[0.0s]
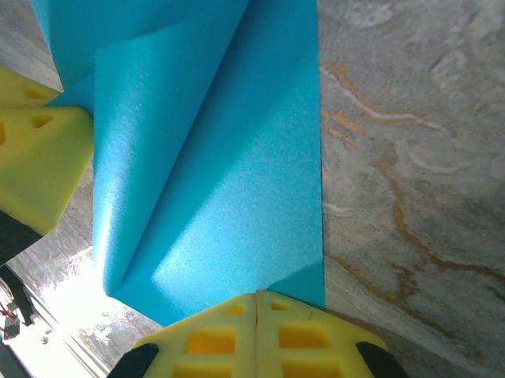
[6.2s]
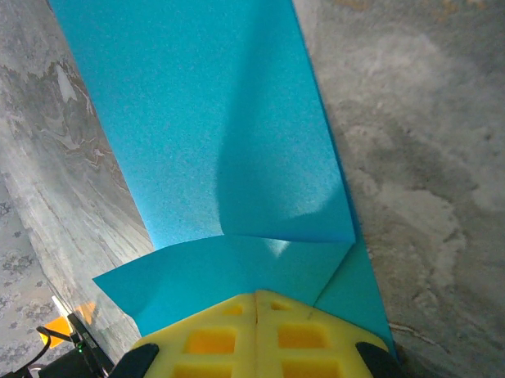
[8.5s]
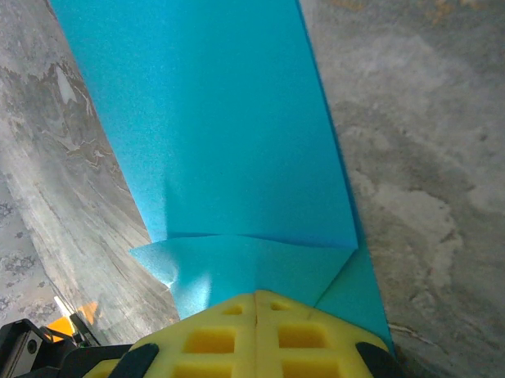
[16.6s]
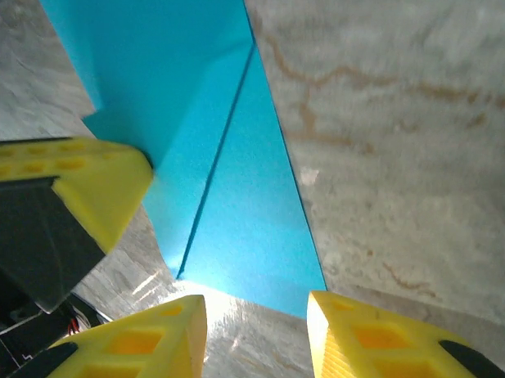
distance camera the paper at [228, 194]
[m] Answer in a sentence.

The estimated depth of the paper at [228, 194] from the camera is 0.117 meters.

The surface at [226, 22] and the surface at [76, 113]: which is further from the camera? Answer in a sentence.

In this photo, of the surface at [226, 22] and the surface at [76, 113], the more distant one is the surface at [76, 113].

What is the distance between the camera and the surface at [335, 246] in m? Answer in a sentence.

The range from the camera to the surface at [335, 246] is 0.097 meters.

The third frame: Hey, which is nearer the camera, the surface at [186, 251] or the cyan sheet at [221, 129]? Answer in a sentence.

Between the surface at [186, 251] and the cyan sheet at [221, 129], the one more in the foreground is the cyan sheet at [221, 129].

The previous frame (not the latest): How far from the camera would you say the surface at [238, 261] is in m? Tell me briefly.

The depth at the surface at [238, 261] is 0.093 meters.

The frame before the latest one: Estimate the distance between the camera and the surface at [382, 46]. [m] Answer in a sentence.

From the lens, the surface at [382, 46] is about 0.046 meters away.

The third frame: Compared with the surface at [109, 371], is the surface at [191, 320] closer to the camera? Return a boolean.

True

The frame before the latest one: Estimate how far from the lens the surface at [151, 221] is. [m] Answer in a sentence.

Relative to the camera, the surface at [151, 221] sits at a depth of 0.133 meters.

